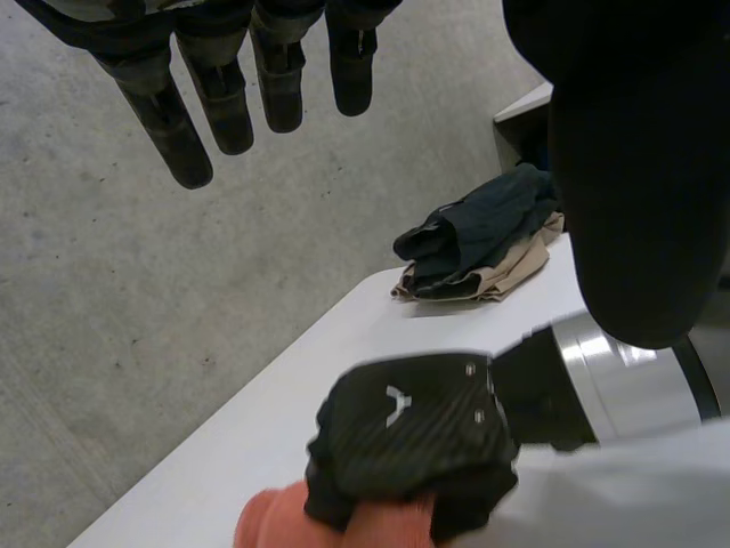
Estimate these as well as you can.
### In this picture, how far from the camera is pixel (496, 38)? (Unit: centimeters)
184.1 cm.

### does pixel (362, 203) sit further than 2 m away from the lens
No.

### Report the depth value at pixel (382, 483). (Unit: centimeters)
22.3 cm.

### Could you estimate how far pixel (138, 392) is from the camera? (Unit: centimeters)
64.1 cm.

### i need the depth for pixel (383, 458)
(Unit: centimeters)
22.8 cm.

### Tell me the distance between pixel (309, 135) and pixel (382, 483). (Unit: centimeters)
86.1 cm.

